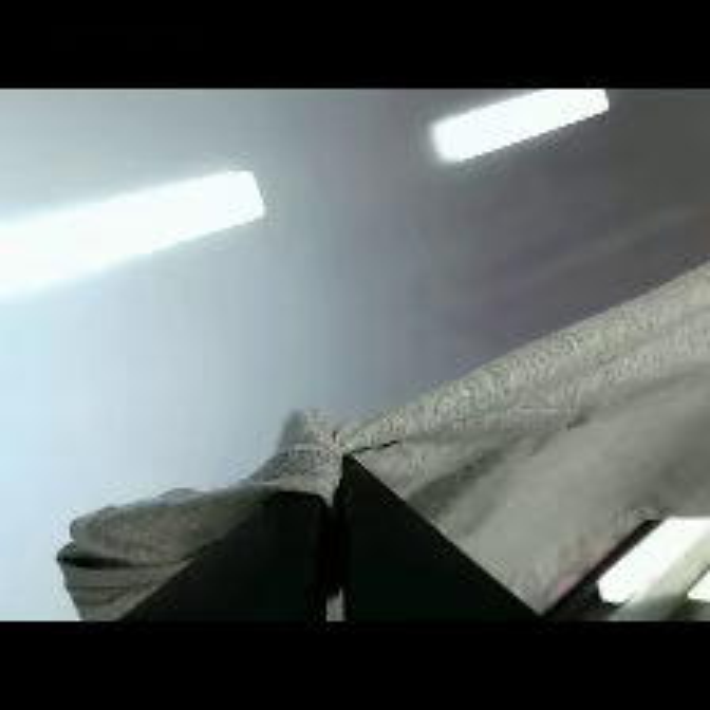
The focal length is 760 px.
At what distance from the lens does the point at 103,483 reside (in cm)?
43.5

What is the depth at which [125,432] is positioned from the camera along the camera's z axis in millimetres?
444

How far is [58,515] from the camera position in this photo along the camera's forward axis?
16.56 inches

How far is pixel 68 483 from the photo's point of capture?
425 millimetres

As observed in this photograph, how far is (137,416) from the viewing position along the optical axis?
0.449 meters

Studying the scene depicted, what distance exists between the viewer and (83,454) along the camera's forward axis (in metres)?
0.431

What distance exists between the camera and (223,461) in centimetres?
47.3

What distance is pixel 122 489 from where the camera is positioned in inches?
17.32
